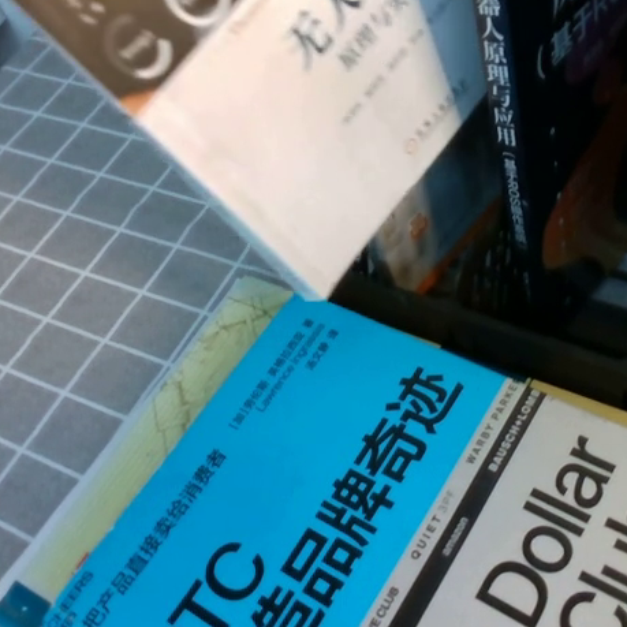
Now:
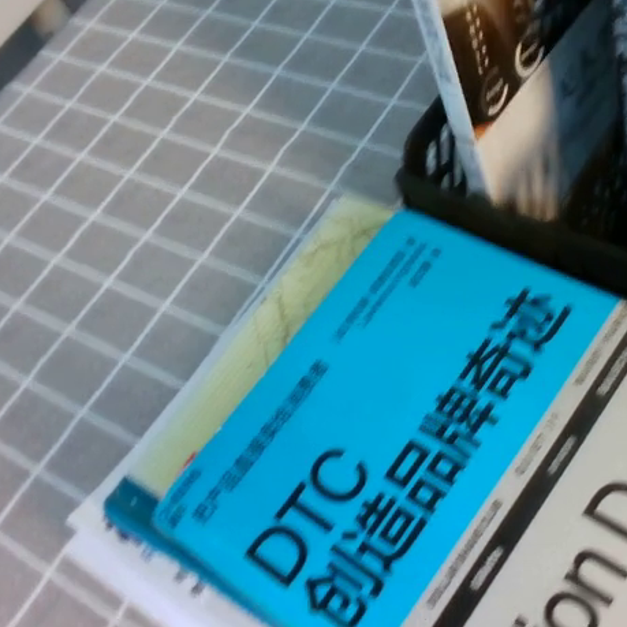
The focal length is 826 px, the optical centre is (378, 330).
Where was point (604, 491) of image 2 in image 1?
[496, 571]
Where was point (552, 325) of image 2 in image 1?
[445, 404]
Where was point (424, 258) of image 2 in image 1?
[321, 339]
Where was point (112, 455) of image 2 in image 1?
[6, 556]
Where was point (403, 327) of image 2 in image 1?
[300, 411]
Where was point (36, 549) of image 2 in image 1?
out of view
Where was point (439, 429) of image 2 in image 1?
[336, 516]
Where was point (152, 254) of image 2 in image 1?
[52, 338]
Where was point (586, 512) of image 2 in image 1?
[479, 595]
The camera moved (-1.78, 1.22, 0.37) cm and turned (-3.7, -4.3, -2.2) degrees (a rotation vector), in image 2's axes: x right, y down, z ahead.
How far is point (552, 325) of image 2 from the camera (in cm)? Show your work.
Match in image 1: (445, 404)
Lens distortion: small
With the camera's turn undone = (445, 404) rotated by (3.7, 4.3, 2.2) degrees = (506, 355)
Parallax in x = 506 − 552 = -46 px
Pixels from centre = 506 − 378 = 128 px
Depth = (focal length × move right − pixels from centre × move ahead) ÷ parallax = (826 × (-1.78) − 128 × 0.37) ÷ (-46) = (-1470.28 − 47.36) ÷ (-46) = -1517.64 ÷ (-46) = 33.0 cm
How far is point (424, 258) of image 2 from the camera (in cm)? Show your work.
Match in image 1: (321, 339)
Lens distortion: small
With the camera's turn undone = (321, 339) rotated by (3.7, 4.3, 2.2) degrees = (384, 285)
Parallax in x = 384 − 424 = -40 px
Pixels from centre = 384 − 378 = 6 px
Depth = (focal length × move right − pixels from centre × move ahead) ÷ parallax = (826 × (-1.78) − 6 × 0.37) ÷ (-40) = (-1470.28 − 2.22) ÷ (-40) = -1472.5 ÷ (-40) = 36.8 cm
